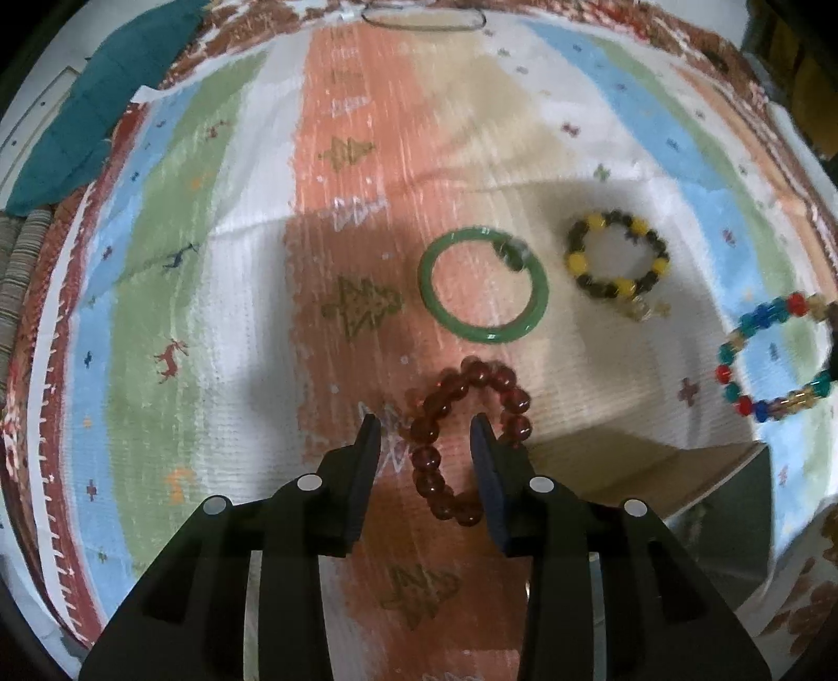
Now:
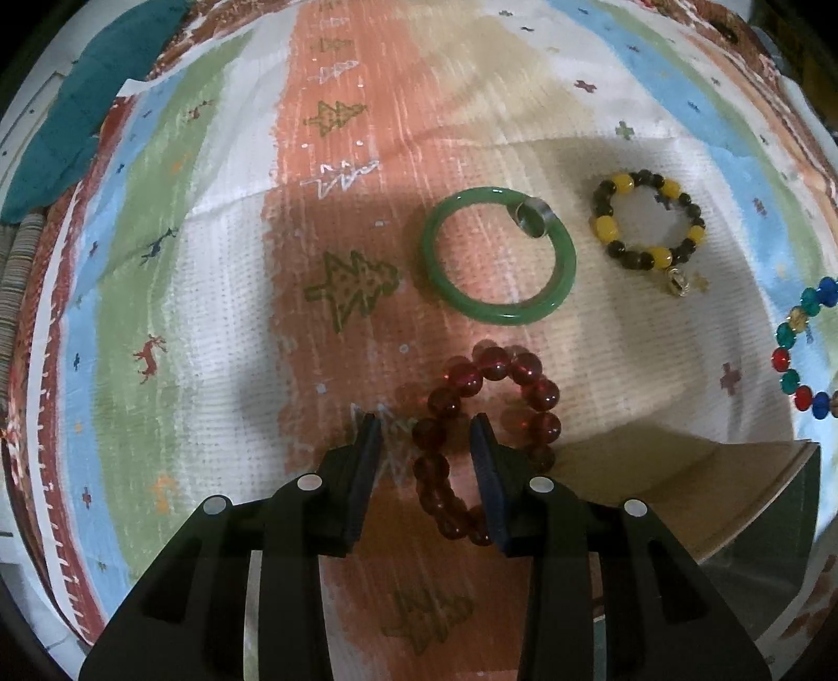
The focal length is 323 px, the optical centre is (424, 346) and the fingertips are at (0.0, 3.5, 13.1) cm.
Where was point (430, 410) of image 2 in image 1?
[426, 412]
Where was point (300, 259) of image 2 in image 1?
[318, 282]
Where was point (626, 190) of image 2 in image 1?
[598, 229]
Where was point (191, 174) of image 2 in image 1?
[212, 193]
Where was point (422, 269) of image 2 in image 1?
[420, 295]
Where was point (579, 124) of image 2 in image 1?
[561, 168]
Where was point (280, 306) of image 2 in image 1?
[300, 320]
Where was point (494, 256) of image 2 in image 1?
[480, 286]
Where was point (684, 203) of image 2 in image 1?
[651, 239]
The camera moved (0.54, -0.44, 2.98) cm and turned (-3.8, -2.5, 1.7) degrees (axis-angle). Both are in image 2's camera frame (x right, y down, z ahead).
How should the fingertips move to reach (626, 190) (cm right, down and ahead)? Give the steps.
Same point in image 1: (598, 229)
Lens distortion: too large to triangulate
Estimated depth ≈ 14.4 cm
Right of the camera ≈ 11.7 cm
Down from the camera ≈ -9.0 cm
Offset = (right, down, depth) - fingertips = (11.7, -9.0, 14.4) - (0.0, 3.5, 13.1) = (11.7, -12.5, 1.3) cm
Between the fingers? no
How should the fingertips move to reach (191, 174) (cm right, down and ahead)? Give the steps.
Same point in image 1: (212, 193)
Lens distortion: too large to triangulate
Estimated depth ≈ 16.6 cm
Right of the camera ≈ -17.2 cm
Down from the camera ≈ -12.6 cm
Offset = (right, down, depth) - fingertips = (-17.2, -12.6, 16.6) - (0.0, 3.5, 13.1) = (-17.2, -16.1, 3.5) cm
Between the fingers? no
